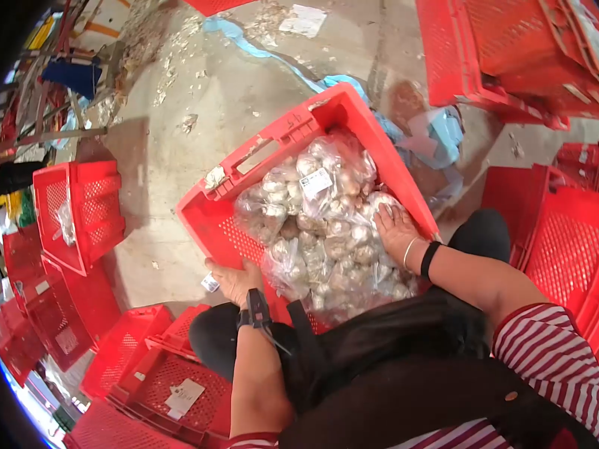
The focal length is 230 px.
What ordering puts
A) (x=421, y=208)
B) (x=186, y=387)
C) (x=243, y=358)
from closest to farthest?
(x=243, y=358)
(x=421, y=208)
(x=186, y=387)

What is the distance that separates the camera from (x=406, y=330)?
0.33m

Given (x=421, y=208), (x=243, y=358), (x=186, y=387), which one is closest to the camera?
(x=243, y=358)

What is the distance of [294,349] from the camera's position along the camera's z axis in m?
0.38

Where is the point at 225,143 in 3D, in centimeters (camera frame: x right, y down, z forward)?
(-24.3, -25.7, 68.2)

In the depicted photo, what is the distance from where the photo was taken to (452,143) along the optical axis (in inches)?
21.79

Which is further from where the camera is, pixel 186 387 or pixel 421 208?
pixel 186 387

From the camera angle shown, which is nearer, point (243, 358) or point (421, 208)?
point (243, 358)

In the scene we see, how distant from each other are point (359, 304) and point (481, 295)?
35.9 centimetres

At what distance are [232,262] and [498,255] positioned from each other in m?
0.60

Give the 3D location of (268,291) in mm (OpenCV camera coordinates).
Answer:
(-79, 169, 561)

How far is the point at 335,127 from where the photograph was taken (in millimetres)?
568

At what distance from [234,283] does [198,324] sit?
0.12 m

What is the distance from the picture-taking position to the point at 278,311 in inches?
21.41

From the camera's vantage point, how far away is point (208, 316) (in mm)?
429

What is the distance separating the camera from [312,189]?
0.47m

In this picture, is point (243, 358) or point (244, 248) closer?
point (243, 358)

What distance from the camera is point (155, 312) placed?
0.87 metres

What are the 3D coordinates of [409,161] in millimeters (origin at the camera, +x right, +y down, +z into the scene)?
(333, -195, 628)

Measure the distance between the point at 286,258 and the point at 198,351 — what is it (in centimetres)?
32.5

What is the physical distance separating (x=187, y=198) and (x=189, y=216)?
0.200ft

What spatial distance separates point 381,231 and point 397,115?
0.40 m

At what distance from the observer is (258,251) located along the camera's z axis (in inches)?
24.71
